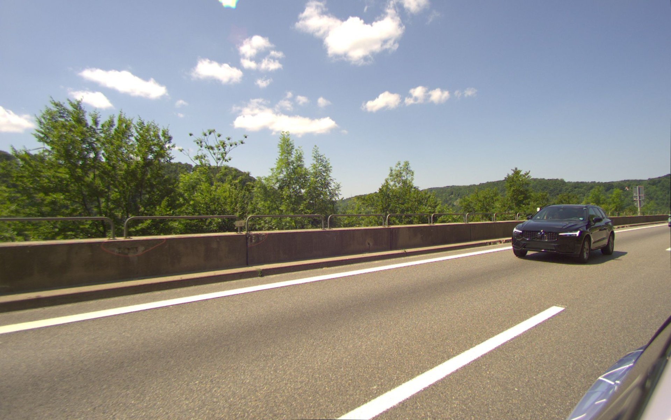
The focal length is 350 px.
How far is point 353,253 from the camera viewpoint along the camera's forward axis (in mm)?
9924

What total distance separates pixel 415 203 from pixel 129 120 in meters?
15.5

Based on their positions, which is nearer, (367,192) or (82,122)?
(82,122)

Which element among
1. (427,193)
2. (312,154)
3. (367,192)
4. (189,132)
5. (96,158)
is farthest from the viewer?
(367,192)

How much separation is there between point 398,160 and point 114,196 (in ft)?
83.2

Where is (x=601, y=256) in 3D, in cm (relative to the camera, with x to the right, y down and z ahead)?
(834, 149, 1067)

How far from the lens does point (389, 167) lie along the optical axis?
111 ft

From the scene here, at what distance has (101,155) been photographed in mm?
11628

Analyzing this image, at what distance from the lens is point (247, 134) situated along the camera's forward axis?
21.8 metres

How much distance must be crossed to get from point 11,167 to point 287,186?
9.78 meters

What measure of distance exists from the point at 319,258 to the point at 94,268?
15.9 ft

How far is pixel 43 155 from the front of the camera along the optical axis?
33.7ft

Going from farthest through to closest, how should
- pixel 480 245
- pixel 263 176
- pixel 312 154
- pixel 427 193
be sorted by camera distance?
pixel 427 193 > pixel 312 154 > pixel 263 176 > pixel 480 245

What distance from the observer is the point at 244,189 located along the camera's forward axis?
19564 mm

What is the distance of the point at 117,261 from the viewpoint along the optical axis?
20.5 ft

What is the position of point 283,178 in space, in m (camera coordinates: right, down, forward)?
(-2.27, -1.26, 16.52)

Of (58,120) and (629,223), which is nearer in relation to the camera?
(58,120)

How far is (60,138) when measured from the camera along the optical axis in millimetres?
10613

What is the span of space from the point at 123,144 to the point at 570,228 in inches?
546

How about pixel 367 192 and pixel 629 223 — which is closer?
pixel 367 192

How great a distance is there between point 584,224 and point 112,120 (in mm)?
15332

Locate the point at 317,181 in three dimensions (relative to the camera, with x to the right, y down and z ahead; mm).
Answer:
(-644, -1155, 17049)

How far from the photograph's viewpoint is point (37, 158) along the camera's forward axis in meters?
11.5
